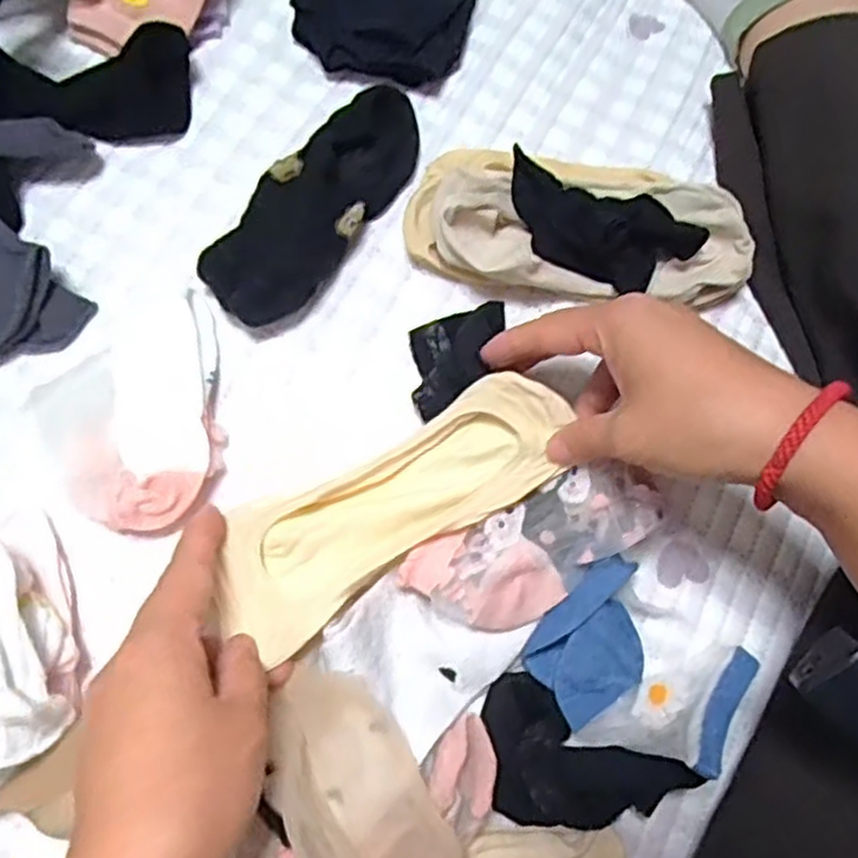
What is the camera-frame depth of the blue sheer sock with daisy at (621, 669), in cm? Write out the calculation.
Opposite edges: (536, 625), (722, 770)
Real size across the line of sight: about 10.7 cm
Size in the image = sqrt((722 - 536)^2 + (770 - 625)^2) = 236 px
Focal length: about 790 px
Depth = focal length * real size / size in the image = 790 * 10.7 / 236 = 35.8 cm
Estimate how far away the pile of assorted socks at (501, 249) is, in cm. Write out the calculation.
Opposite edges: (406, 209), (754, 245)
Real size across the line of sight: about 18.5 cm
Size in the image = sqrt((754 - 406)^2 + (245 - 209)^2) = 350 px
Depth = focal length * real size / size in the image = 790 * 18.5 / 350 = 41.8 cm
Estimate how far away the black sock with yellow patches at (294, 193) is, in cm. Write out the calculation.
Opposite edges: (403, 93), (226, 312)
Real size across the line of sight: about 14.8 cm
Size in the image = sqrt((403 - 226)^2 + (312 - 93)^2) = 282 px
Depth = focal length * real size / size in the image = 790 * 14.8 / 282 = 41.5 cm
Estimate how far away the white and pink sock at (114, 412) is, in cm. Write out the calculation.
Opposite edges: (45, 456), (218, 334)
Real size across the line of sight: about 10.1 cm
Size in the image = sqrt((218 - 45)^2 + (456 - 334)^2) = 212 px
Depth = focal length * real size / size in the image = 790 * 10.1 / 212 = 37.6 cm
